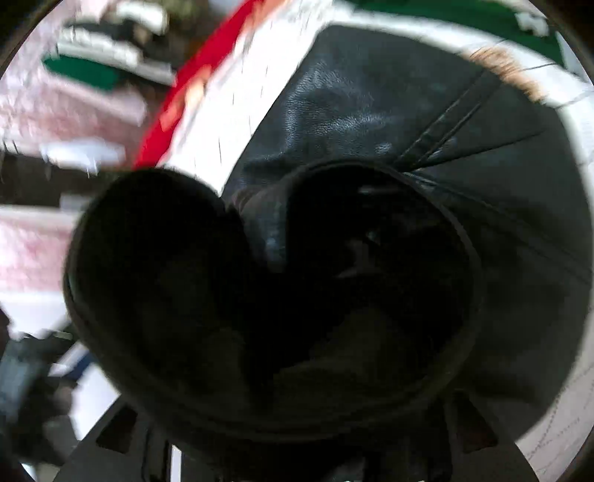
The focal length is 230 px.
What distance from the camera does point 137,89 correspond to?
724mm

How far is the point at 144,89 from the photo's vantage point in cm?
74.8
